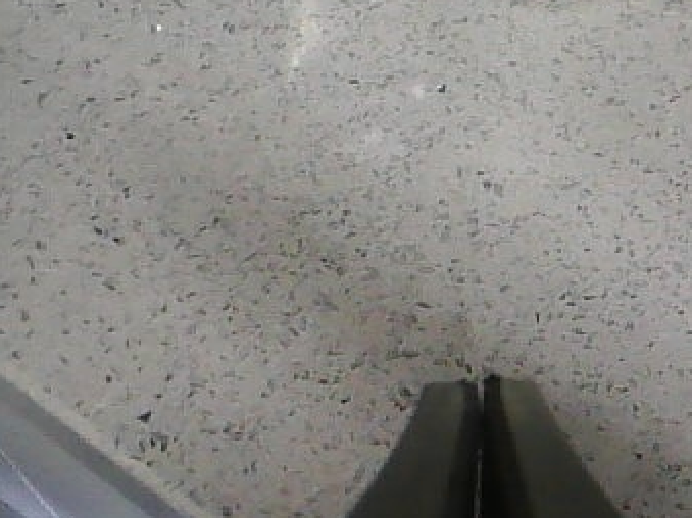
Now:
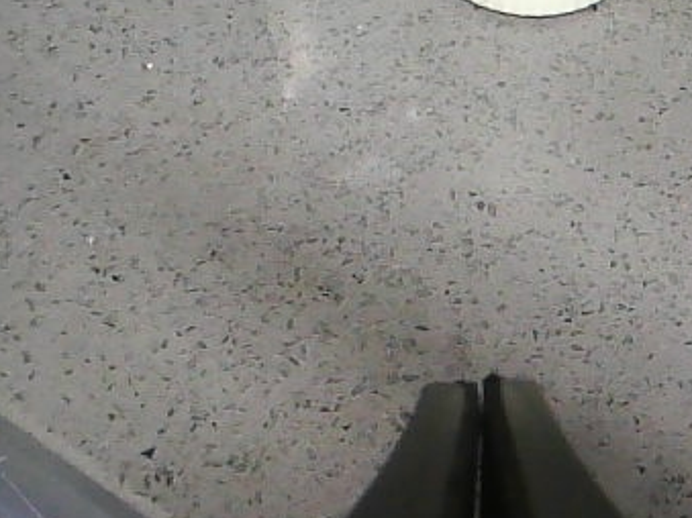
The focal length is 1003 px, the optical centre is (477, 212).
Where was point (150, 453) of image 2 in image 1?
[146, 418]
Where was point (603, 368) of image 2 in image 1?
[603, 353]
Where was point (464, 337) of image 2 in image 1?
[465, 316]
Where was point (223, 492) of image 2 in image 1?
[218, 459]
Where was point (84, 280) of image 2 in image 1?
[85, 240]
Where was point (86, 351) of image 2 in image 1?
[85, 312]
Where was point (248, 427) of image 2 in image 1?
[245, 395]
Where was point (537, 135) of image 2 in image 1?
[547, 117]
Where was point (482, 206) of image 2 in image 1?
[489, 186]
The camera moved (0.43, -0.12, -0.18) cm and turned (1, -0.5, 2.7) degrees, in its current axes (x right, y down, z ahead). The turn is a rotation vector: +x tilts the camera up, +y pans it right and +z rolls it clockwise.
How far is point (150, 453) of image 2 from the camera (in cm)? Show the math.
Match in image 1: (146, 418)
Lens distortion: small
Corrected for the turn = (146, 418) rotated by (-1, 0.5, -2.7) degrees = (165, 451)
Parallax in x = 165 - 150 = 15 px
Pixels from centre = 165 - 477 = -312 px
Depth = (focal length * move right - pixels from centre * move ahead) / parallax = (1003 * 0.43 - (-312) * (-0.18)) / 15 = (431.29 - 56.16) / 15 = 375.13 / 15 = 25.0 cm
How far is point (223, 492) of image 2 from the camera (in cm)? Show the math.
Match in image 1: (218, 459)
Lens distortion: small
Corrected for the turn = (218, 459) rotated by (-1, 0.5, -2.7) degrees = (239, 489)
Parallax in x = 239 - 223 = 16 px
Pixels from centre = 239 - 477 = -238 px
Depth = (focal length * move right - pixels from centre * move ahead) / parallax = (1003 * 0.43 - (-238) * (-0.18)) / 16 = (431.29 - 42.84) / 16 = 388.45 / 16 = 24.3 cm
